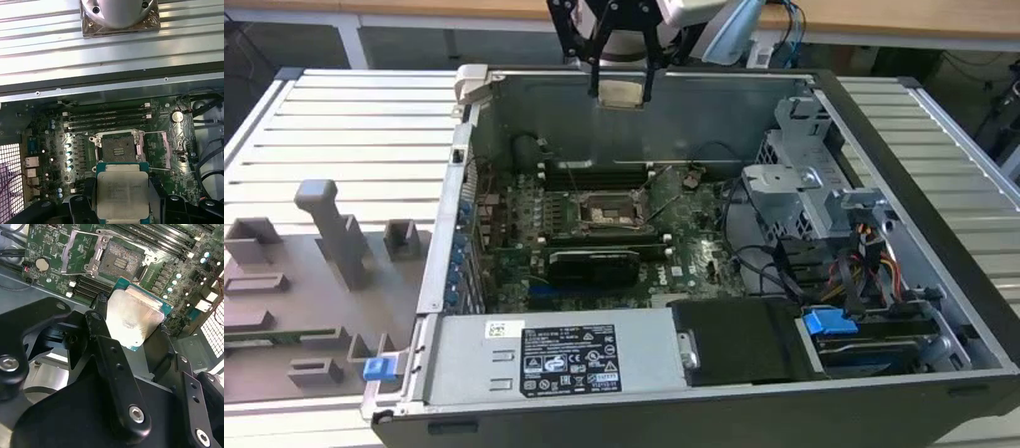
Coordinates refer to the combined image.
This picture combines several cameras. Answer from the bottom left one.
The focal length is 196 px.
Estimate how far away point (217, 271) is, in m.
0.305
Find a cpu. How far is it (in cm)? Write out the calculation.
Position in the image: (135, 312)
Endpoints: (107, 300), (153, 330)
Size in pixels = √((153 − 107)² + (330 − 300)²) = 55 px
Physical size ≈ 4.2 cm
Depth = focal length × physical size / size in pixels = 196 × 4.2 / 55 = 15.0 cm
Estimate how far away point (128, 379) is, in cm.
7.4
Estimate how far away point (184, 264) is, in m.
0.306
